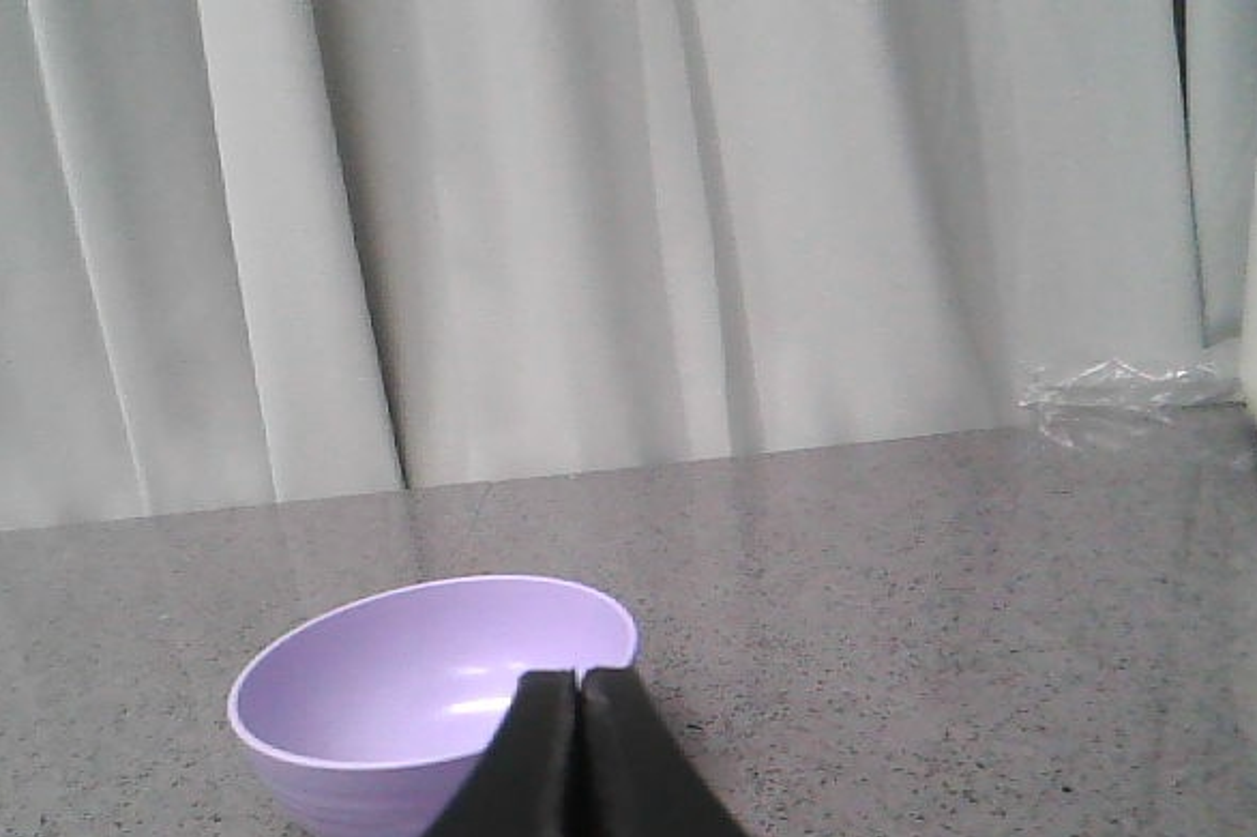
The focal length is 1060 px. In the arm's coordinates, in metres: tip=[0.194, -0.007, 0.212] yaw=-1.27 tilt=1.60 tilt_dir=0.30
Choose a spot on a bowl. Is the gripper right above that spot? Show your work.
Bowl: pixel (363, 717)
Going straight down, the gripper lands: below the image
Error right in the image ≈ -0.087 m
Error up in the image ≈ 0.235 m
Image right, in the arm's axes = (cos(yaw), sin(yaw)) = (cos(-1.27), sin(-1.27)) = (0.296, -0.955)
Image up, in the arm's axes = (-sin(yaw), cos(yaw)) = (0.955, 0.296)
Move = error right · image right + error up · image up = -0.087 · (0.296, -0.955) + 0.235 · (0.955, 0.296) = (0.199, 0.153) m
New position = tip + move = (0.194, -0.007) + (0.199, 0.153) = (0.393, 0.146) m
Length of the move = √(0.199² + 0.153²) = 0.251 m
Lined up (within 0.02 m)? 0.251 ≥ 0.02, so no
